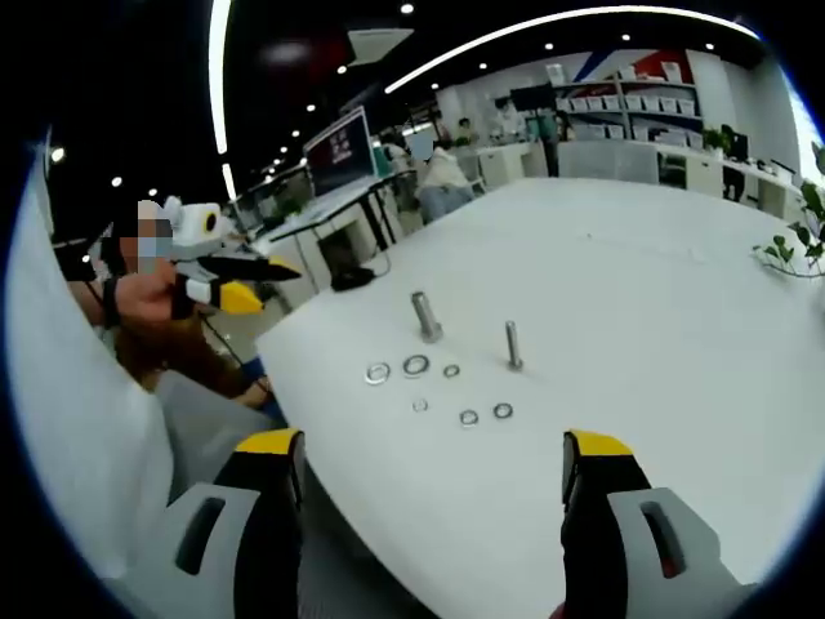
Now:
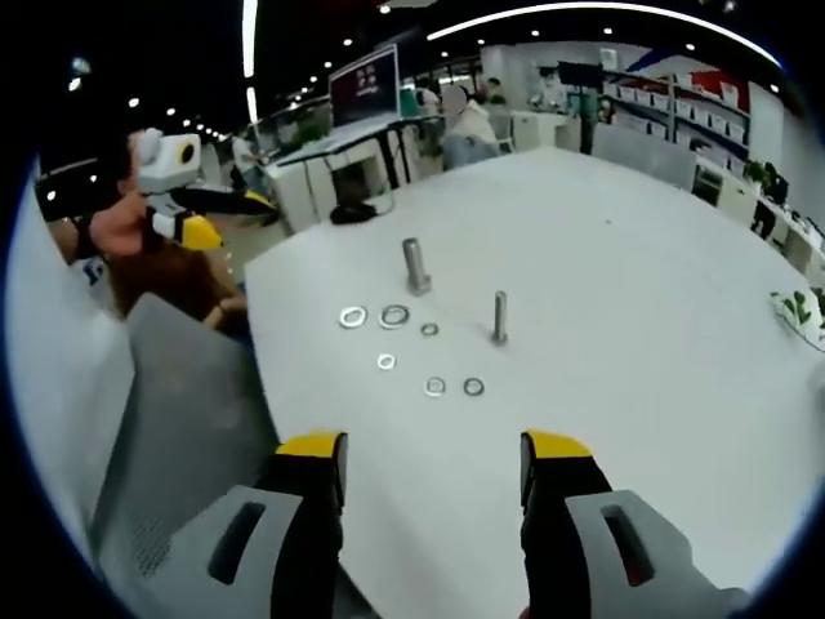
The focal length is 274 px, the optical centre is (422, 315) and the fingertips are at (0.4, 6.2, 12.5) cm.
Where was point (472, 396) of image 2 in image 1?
[503, 419]
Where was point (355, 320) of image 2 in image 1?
[379, 376]
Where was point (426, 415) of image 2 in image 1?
[462, 446]
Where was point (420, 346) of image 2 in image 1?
[446, 386]
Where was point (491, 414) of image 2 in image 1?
[523, 432]
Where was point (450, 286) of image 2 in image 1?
[461, 327]
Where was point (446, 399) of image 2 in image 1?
[479, 427]
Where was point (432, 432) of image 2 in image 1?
[474, 458]
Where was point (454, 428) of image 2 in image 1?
[493, 451]
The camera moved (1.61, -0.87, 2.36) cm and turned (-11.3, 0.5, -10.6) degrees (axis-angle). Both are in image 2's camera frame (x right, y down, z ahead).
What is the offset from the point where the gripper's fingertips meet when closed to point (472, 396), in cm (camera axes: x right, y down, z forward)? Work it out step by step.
Match in image 1: (503, 419)
Lens distortion: too large to triangulate
Estimated depth ≈ 22.6 cm
Right of the camera ≈ 4.3 cm
Down from the camera ≈ 7.0 cm
From the fingertips = (right, down, depth) - fingertips = (4.3, 7.0, 22.6) - (0.4, 6.2, 12.5) = (3.9, 0.8, 10.1) cm
Between the fingers? no
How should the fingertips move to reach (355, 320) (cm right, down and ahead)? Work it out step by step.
Match in image 1: (379, 376)
Lens distortion: small
Without the rotation = (379, 376) rotated by (11.3, -0.5, 10.6) degrees = (372, 312)
Shift in x = 372 - 355 = 17 px
Pixels from centre = 372 - 422 = -50 px
Depth = (focal length · move right - pixels from centre · move ahead) / shift = (274 · 1.61 - (-50) · 2.36) / 17 = (441.14 - (-118)) / 17 = 559.14 / 17 = 32.9 cm
Right of the camera ≈ -8.3 cm
Down from the camera ≈ 0.6 cm
From the fingertips = (right, down, depth) - fingertips = (-8.3, 0.6, 32.9) - (0.4, 6.2, 12.5) = (-8.7, -5.6, 20.4) cm
Between the fingers? no
